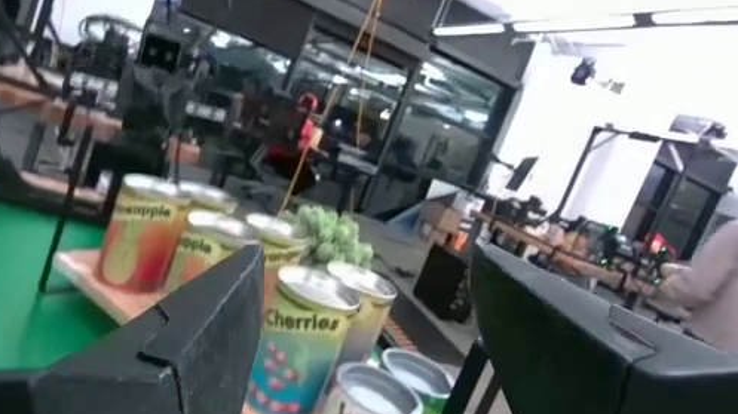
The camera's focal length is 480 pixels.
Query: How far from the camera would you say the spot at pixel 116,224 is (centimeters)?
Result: 42.8 centimeters.
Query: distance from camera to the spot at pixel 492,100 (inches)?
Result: 219.6 inches.
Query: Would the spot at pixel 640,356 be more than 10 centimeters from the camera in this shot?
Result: No.
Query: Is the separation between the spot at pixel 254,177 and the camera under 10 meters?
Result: Yes.
